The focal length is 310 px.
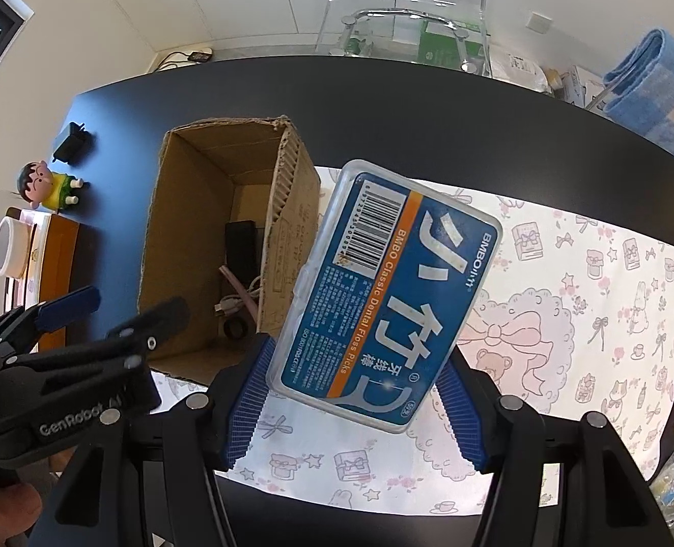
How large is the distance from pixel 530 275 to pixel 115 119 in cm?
65.6

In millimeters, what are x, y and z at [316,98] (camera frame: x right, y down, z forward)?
(-27, -216, 345)

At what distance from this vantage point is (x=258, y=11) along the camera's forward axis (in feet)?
3.105

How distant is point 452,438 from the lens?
0.293 m

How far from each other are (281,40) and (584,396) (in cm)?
160.1

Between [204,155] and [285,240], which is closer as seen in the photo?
[285,240]

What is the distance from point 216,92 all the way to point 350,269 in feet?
1.351

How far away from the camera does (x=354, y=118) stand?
0.337 metres

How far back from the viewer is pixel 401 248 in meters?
0.089

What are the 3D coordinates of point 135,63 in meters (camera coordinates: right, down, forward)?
(-1.052, -1.047, 1.083)

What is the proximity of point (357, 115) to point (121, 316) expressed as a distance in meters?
0.400

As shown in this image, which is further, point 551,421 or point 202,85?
point 202,85

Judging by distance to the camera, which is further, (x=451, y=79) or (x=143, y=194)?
(x=143, y=194)

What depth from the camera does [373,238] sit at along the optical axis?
0.293ft

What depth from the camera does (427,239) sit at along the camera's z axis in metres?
0.089

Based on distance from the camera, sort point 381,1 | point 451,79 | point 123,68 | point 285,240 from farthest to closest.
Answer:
1. point 123,68
2. point 381,1
3. point 451,79
4. point 285,240

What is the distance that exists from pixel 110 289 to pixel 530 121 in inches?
23.85

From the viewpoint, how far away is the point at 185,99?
0.372 meters

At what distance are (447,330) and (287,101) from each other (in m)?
0.360

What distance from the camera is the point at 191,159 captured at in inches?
9.67

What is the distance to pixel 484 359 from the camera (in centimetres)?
29.7

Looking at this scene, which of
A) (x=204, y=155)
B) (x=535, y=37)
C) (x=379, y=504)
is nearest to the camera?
(x=204, y=155)

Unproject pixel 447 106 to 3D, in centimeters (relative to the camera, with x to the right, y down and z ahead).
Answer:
(13.3, -20.3, 32.6)
